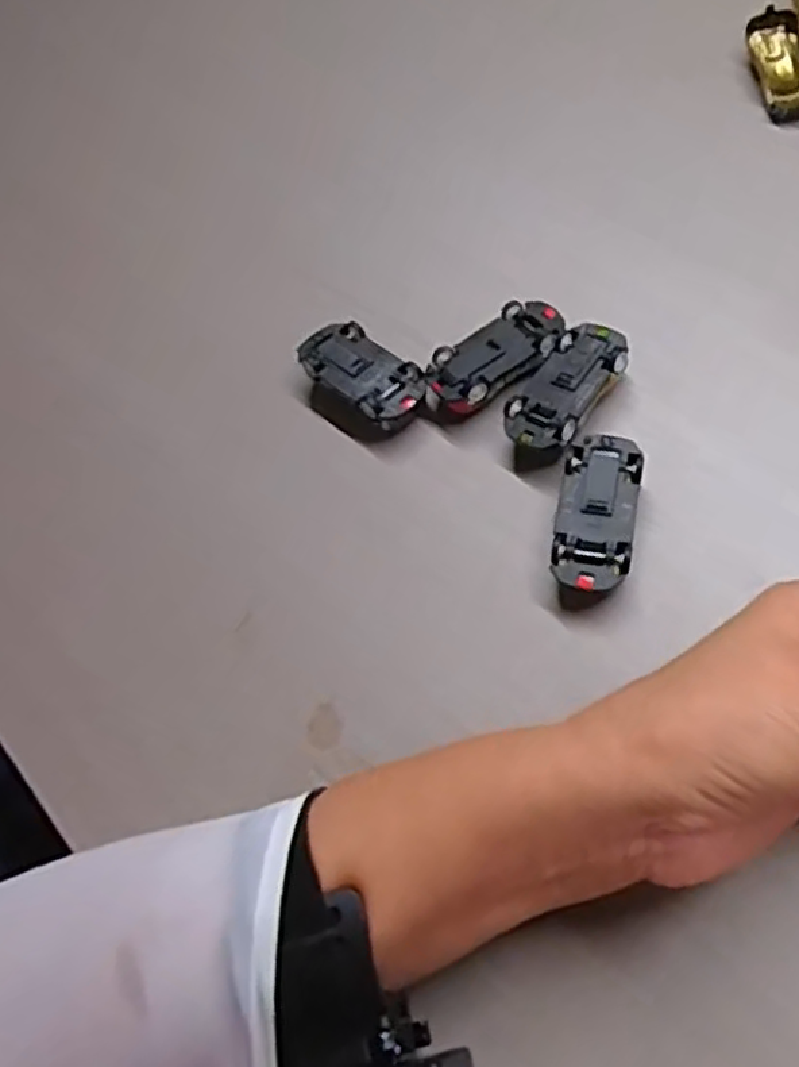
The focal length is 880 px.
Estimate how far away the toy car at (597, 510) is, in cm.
34.3
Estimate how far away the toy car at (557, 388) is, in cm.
37.4
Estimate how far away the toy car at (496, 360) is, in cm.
39.0
